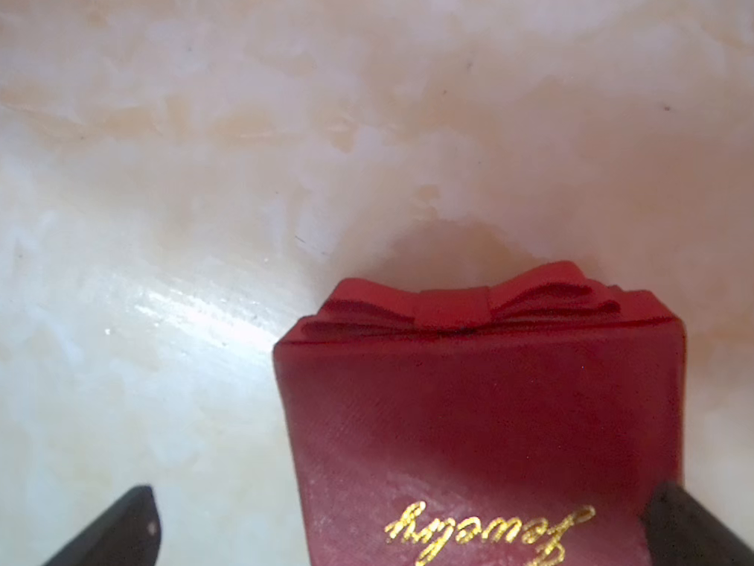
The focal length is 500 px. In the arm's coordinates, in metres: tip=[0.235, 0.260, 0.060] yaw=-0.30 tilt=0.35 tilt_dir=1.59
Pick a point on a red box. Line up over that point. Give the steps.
Red box: pixel (487, 409)
Going straight down, the gripper lands at: (405, 490)
Gap right in the image ~ 0.017 m
Gap up in the image ~ 0.017 m
Image right, in the arm's axes = (cos(yaw), sin(yaw)) = (cos(-0.30), sin(-0.30)) = (0.955, -0.296)
Image up, in the arm's axes = (-sin(yaw), cos(yaw)) = (0.296, 0.955)
Move = gap right * image right + gap up * image up = 0.017 * (0.955, -0.296) + 0.017 * (0.296, 0.955) = (0.021, 0.011) m
Goal = tip + move = (0.235, 0.260) + (0.021, 0.011) = (0.256, 0.271) m
Distance to move = sqrt(0.021**2 + 0.011**2) = 0.024 m
Lined up before the move (within 0.02 m)? 0.024 >= 0.02, so no
